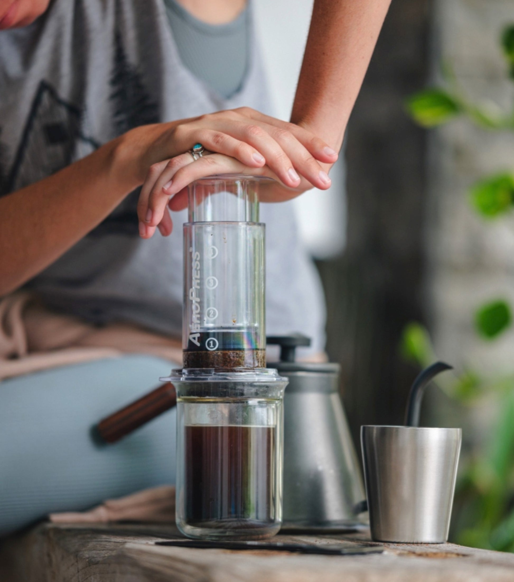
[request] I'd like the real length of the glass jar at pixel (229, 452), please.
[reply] 0.133 m.
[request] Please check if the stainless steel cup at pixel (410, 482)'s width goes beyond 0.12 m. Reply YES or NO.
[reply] NO.
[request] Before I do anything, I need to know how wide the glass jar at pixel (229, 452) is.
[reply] 0.082 m.
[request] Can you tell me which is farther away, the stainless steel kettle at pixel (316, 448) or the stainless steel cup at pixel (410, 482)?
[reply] The stainless steel kettle.
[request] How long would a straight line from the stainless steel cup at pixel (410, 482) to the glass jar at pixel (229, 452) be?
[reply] 0.146 m.
